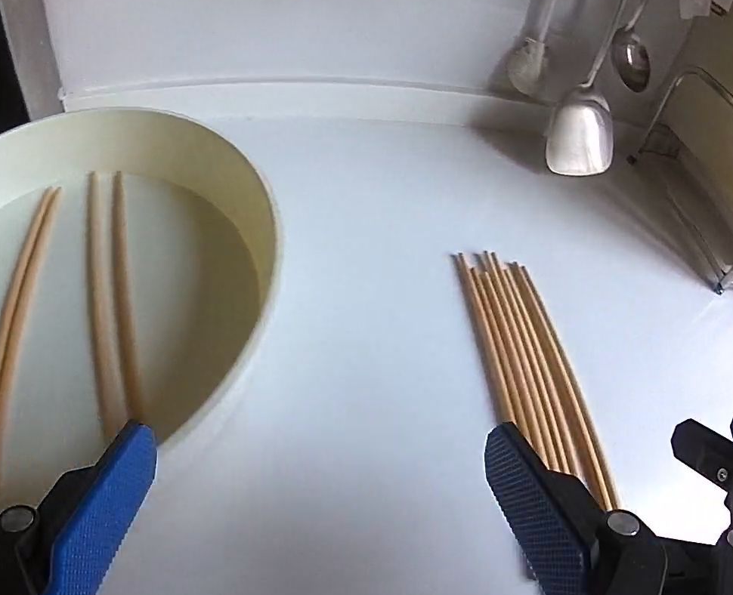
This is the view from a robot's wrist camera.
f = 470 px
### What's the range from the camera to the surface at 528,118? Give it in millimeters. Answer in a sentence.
Looking through the camera, the surface at 528,118 is about 487 mm away.

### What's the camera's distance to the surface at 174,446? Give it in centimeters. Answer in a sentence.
The camera sees the surface at 174,446 at a depth of 15.7 cm.

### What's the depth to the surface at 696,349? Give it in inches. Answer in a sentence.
The estimated depth of the surface at 696,349 from the camera is 13.7 in.

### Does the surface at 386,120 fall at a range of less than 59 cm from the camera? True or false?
true

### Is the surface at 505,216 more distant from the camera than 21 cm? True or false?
true

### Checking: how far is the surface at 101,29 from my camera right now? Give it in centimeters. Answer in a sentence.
Measured from the camera, the surface at 101,29 is 32.9 cm away.

